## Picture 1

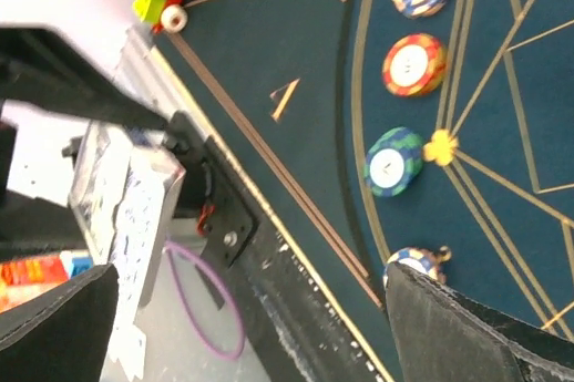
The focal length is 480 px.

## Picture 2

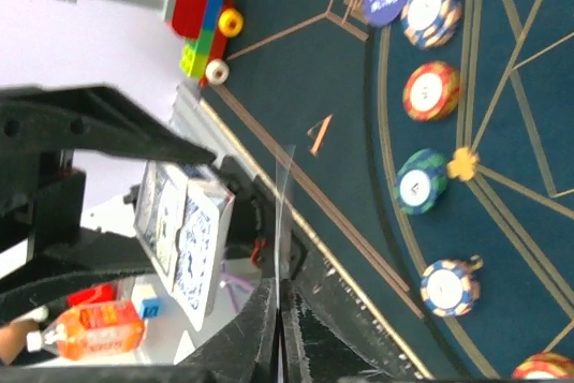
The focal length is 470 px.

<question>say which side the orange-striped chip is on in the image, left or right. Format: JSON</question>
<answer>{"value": "right"}</answer>
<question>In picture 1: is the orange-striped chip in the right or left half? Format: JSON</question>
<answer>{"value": "right"}</answer>
